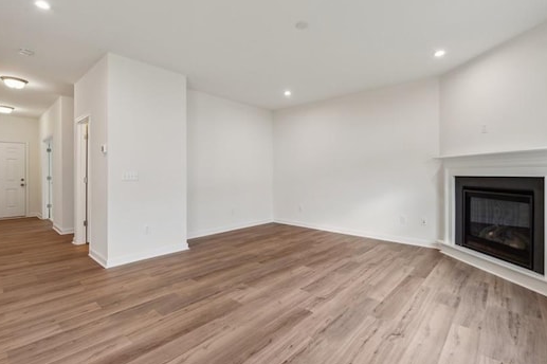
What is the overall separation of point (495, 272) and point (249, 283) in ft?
9.55

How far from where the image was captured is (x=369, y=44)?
3.09 m

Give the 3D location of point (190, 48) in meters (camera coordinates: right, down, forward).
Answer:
(-1.02, -1.64, 3.03)

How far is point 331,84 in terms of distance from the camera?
4.52 meters

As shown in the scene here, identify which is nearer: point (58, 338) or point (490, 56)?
point (58, 338)

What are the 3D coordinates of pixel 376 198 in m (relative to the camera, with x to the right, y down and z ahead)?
(1.83, 0.29, 4.84)

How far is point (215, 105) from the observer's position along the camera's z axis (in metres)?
5.16

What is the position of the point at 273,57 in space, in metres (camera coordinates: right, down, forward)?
(-0.02, -1.66, 3.40)

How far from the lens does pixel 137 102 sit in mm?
3373

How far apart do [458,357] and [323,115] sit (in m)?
4.52

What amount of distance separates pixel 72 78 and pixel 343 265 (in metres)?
4.94

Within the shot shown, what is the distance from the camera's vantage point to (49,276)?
9.44 ft

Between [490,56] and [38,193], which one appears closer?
[490,56]

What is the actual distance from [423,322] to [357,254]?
5.56ft

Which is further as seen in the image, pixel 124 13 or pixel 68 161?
pixel 68 161

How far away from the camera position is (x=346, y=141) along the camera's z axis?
521 cm

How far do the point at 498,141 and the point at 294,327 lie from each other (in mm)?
3262

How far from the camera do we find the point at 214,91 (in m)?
4.84

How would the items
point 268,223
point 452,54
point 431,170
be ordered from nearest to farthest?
point 452,54
point 431,170
point 268,223

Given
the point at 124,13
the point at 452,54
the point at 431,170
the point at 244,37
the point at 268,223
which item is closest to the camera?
the point at 124,13

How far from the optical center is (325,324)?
2.13 meters

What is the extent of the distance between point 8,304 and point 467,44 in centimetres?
553

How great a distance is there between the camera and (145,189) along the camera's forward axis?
350 cm
